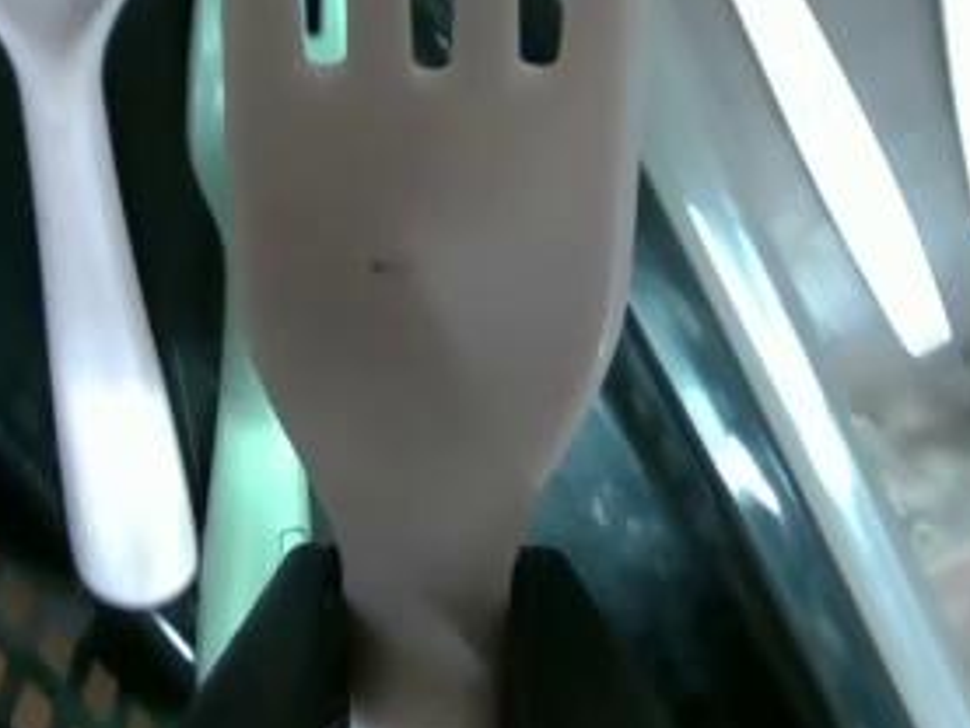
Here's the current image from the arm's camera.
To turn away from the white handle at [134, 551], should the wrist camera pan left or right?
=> Right.
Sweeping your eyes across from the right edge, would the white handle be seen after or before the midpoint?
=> After.
